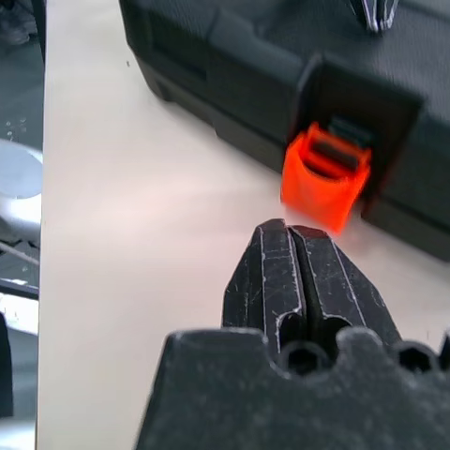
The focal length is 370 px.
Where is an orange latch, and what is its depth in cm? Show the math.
Position in the image: (327, 168)
Endpoints: (286, 157), (359, 194)
Apparent span = √((359 − 286)² + (194 − 157)²) = 82 px
Actual span ≈ 3.0 cm
Distance = focal length × actual span / apparent span = 370 × 3.0 / 82 = 13.5 cm
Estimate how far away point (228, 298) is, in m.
0.068
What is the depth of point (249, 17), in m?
0.134
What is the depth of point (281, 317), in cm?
6.1
